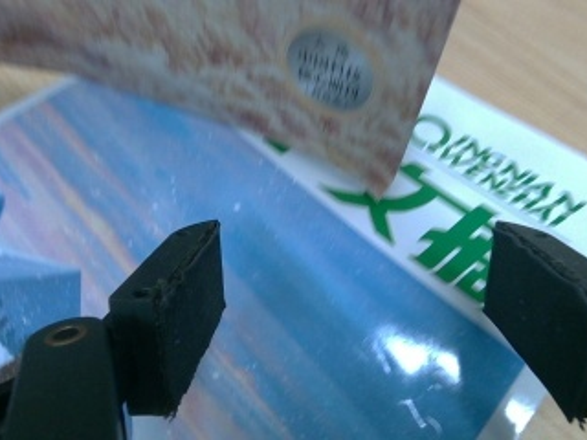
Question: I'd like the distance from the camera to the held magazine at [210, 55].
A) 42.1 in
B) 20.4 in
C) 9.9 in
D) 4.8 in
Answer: D)

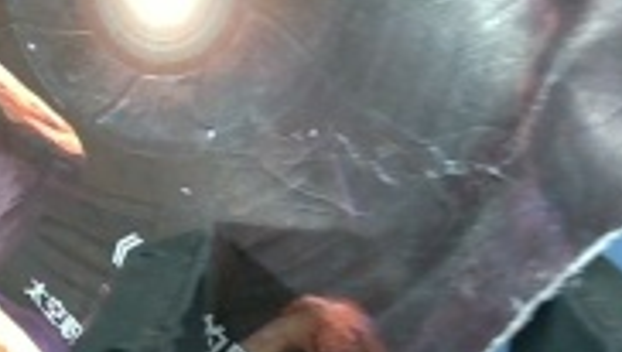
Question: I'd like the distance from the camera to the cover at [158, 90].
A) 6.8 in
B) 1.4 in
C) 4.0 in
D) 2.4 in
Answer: C)

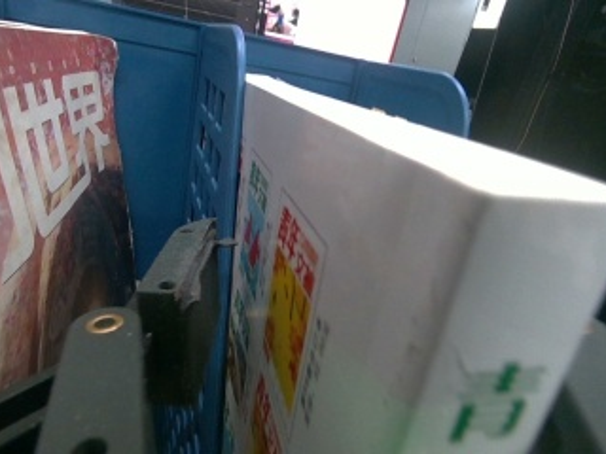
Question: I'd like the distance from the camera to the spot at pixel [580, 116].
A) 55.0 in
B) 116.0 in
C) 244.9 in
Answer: A)

